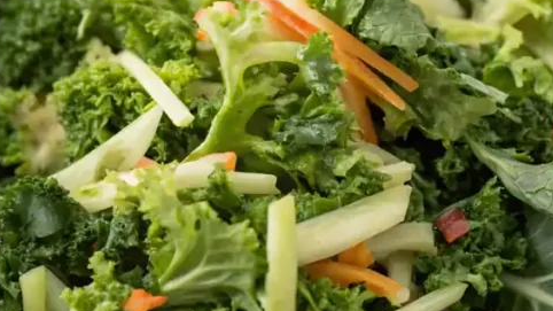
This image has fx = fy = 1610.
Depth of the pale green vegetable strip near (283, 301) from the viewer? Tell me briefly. The camera is 0.361 m from the pale green vegetable strip near (283, 301).
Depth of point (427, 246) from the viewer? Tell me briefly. That's 0.387 m.
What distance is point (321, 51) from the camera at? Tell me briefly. Somewhere near 0.379 m.
